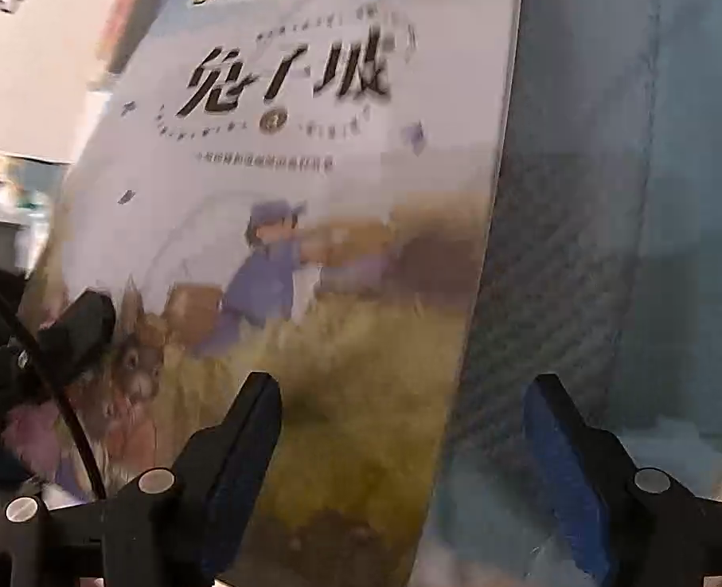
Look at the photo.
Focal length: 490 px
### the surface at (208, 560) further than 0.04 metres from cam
Yes.

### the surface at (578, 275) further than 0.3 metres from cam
No.

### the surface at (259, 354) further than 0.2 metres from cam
No.

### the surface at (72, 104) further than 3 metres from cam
No.

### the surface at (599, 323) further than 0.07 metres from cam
Yes.

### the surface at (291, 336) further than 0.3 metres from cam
No.

